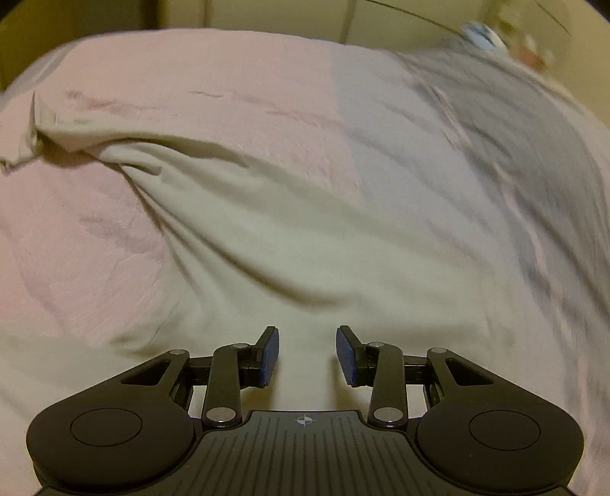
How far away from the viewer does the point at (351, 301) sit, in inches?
Around 8.5 inches.
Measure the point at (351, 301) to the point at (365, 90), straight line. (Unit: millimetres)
My estimate is 459 millimetres.
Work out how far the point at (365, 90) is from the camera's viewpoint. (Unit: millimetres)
Roughly 476 millimetres from the viewpoint.
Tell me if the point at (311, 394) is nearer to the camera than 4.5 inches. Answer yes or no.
no
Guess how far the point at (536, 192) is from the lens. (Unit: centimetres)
The depth is 36.2 centimetres.
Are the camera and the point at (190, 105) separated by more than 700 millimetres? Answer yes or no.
no
